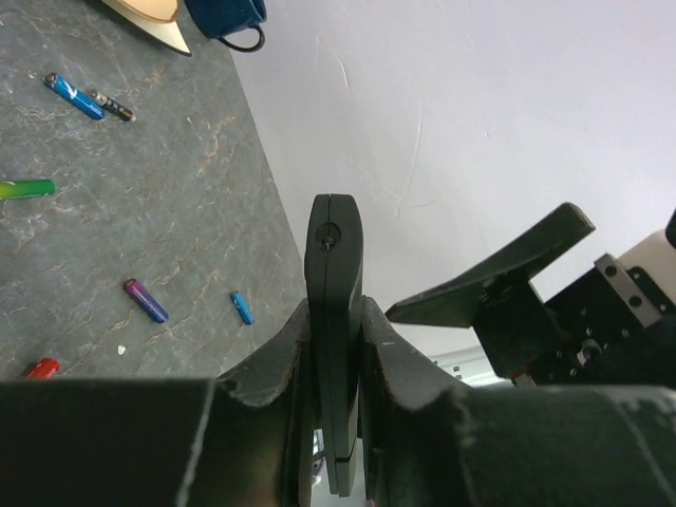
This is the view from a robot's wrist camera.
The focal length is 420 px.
(1) Judge whether pixel (132, 60) lies more than 9.7 inches away from the camera.
Solution: yes
(2) Judge whether pixel (408, 187) lies more than 60 inches away from the camera.
Solution: no
(3) Judge whether pixel (565, 149) lies more than 40 inches away from the camera.
Solution: no
